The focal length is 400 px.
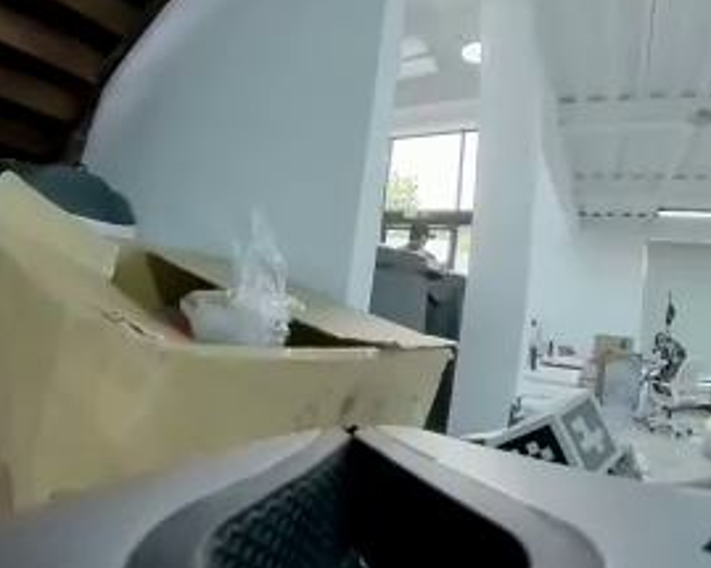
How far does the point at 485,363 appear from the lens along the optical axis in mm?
1531

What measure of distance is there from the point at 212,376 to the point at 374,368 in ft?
0.714

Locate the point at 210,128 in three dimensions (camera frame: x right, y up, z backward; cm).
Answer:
(-48.0, 51.1, -120.2)

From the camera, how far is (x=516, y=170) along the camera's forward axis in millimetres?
1540

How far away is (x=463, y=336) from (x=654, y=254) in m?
5.284

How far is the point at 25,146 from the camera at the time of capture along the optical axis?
1.648m

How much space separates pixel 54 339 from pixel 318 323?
0.326 m

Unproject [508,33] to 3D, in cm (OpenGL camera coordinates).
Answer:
(73.0, 115.5, -158.6)

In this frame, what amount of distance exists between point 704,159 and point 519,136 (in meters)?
3.637

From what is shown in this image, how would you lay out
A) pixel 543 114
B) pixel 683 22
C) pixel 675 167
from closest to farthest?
pixel 683 22 < pixel 543 114 < pixel 675 167

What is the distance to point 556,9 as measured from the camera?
1.956 metres

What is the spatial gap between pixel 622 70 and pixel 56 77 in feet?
11.751

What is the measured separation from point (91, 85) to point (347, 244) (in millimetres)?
1665

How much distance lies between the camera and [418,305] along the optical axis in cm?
148.8

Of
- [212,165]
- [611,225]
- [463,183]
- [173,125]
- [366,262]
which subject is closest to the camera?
[366,262]

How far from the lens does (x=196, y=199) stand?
1.183m

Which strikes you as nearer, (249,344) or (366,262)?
(249,344)

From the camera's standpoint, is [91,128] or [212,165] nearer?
[212,165]

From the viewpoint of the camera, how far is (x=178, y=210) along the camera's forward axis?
4.049 ft

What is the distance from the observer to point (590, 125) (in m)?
2.944

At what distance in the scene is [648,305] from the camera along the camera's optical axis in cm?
511.1

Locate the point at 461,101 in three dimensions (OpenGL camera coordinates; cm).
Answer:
(86.5, 145.6, -295.7)
